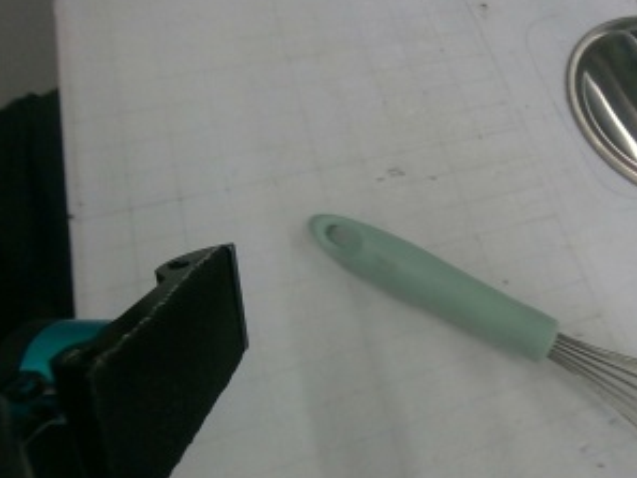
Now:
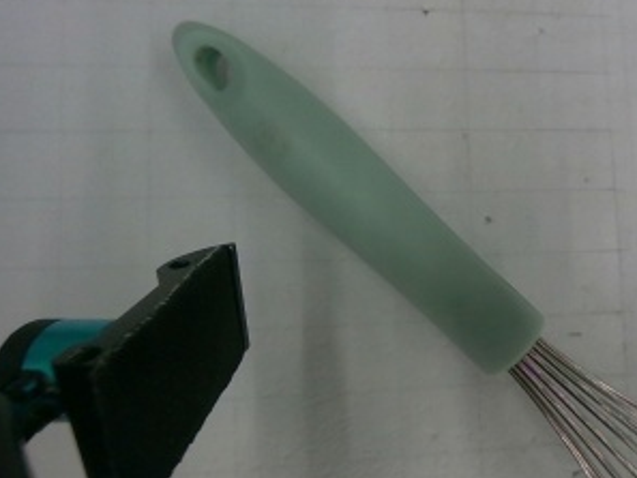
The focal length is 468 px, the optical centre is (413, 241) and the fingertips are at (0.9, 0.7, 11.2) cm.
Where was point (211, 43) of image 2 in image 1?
[333, 223]
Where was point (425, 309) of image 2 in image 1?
[488, 338]
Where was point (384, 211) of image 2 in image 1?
[455, 286]
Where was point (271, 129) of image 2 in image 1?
[383, 258]
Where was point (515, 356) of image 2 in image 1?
[550, 347]
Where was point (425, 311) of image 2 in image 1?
[489, 340]
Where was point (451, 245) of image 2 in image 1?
[493, 296]
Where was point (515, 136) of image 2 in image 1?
[505, 231]
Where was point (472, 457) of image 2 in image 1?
[546, 427]
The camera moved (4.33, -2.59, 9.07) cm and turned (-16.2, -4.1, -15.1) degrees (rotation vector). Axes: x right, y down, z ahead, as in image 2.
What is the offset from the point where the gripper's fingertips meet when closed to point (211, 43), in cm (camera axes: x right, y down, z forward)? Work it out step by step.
In image 1: (333, 223)
Lens distortion: small
With the camera's turn undone = (333, 223) rotated by (16.2, 4.1, 15.1) degrees = (389, 70)
Disparity in x = 389 − 211 = 178 px
Pixels from centre = 389 − 413 = -24 px
Depth = (focal length × move right − pixels from centre × move ahead) ÷ disparity = (468 × 4.33 − (-24) × 9.07) ÷ 178 = (2026.44 − (-217.68)) ÷ 178 = 2244.12 ÷ 178 = 12.6 cm
Right of the camera = (x − centre x) × depth ÷ focal length = (211 − 413) × 12.6 ÷ 468 = -5.4 cm
Down from the camera = (y − centre y) × depth ÷ focal length = (43 − 241) × 12.6 ÷ 468 = -5.3 cm
From the fingertips = (right, down, depth) − fingertips = (-5.4, -5.3, 12.6) − (0.9, 0.7, 11.2) = (-6.3, -6.0, 1.4) cm
Would the fingertips close on that exact spot? no
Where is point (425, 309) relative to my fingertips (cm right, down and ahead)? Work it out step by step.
In image 1: (488, 338)
Lens distortion: small
With the camera's turn undone = (488, 338) rotated by (16.2, 4.1, 15.1) degrees = (510, 226)
Disparity in x = 510 − 425 = 85 px
Pixels from centre = 510 − 413 = 97 px
Depth = (focal length × move right − pixels from centre × move ahead) ÷ disparity = (468 × 4.33 − 97 × 9.07) ÷ 85 = (2026.44 − 879.79) ÷ 85 = 1146.65 ÷ 85 = 13.5 cm
Right of the camera = (x − centre x) × depth ÷ focal length = (425 − 413) × 13.5 ÷ 468 = 0.3 cm
Down from the camera = (y − centre y) × depth ÷ focal length = (309 − 241) × 13.5 ÷ 468 = 2.0 cm
From the fingertips = (right, down, depth) − fingertips = (0.3, 2.0, 13.5) − (0.9, 0.7, 11.2) = (-0.6, 1.3, 2.3) cm
Would the fingertips close on that exact spot? no
